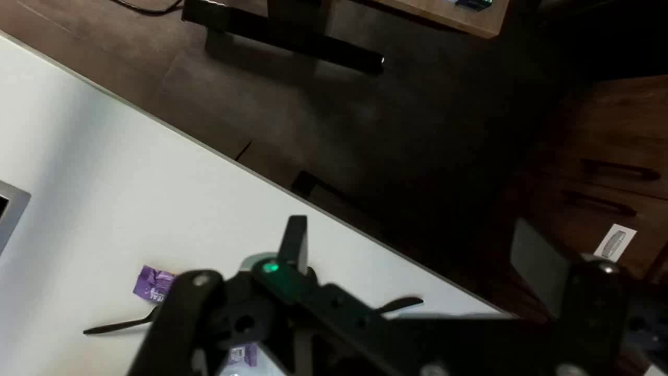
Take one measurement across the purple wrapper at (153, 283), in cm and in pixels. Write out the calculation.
Physical span ≈ 4.4 cm
Opposite edges: (147, 300), (158, 270)
Span in the image = √((158 - 147)² + (300 - 270)²) = 32 px
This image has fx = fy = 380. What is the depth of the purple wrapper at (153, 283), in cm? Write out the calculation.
Distance = focal length × physical span / span in the image = 380 × 4.4 / 32 = 52.3 cm
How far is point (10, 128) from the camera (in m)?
0.46
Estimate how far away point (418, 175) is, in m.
1.50
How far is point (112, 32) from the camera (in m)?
1.25
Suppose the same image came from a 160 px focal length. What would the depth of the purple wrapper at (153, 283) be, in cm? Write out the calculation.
Distance = focal length × physical span / span in the image = 160 × 4.4 / 32 = 22.0 cm
